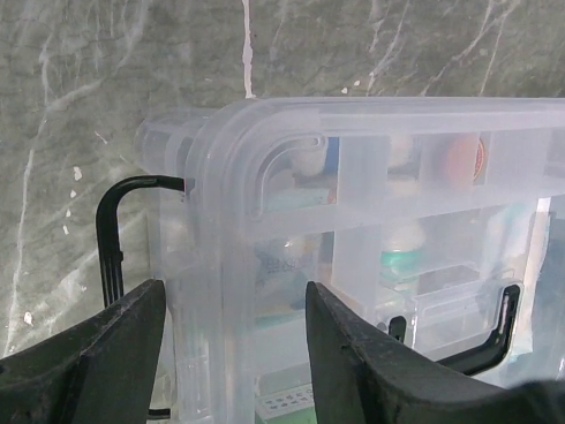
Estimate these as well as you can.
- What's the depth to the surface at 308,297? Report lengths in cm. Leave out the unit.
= 14.0
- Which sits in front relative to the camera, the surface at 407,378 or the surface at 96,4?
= surface at 407,378
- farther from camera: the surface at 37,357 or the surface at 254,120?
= surface at 254,120
